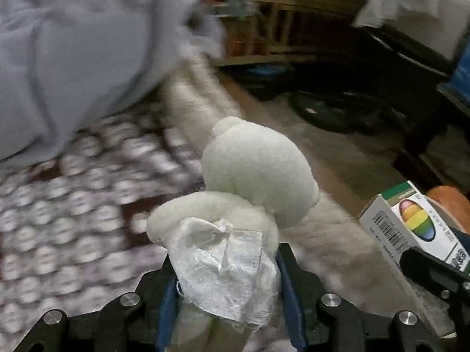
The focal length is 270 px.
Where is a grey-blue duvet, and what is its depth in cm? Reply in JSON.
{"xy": [30, 50], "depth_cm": 20.2}
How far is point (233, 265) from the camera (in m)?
0.091
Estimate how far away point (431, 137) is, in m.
0.826
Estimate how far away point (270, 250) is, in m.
0.103
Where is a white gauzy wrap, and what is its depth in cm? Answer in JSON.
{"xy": [230, 276], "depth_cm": 8.9}
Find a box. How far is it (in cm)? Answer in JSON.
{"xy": [422, 226], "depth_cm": 12.8}
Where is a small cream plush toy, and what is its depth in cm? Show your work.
Location: (254, 173)
Edge pixels: (149, 217), (274, 260)
Size in the image = √((274 - 149)² + (260 - 217)²) = 132 px
Physical size ≈ 5.3 cm
Distance = focal length × physical size / size in the image = 270 × 5.3 / 132 = 10.8 cm
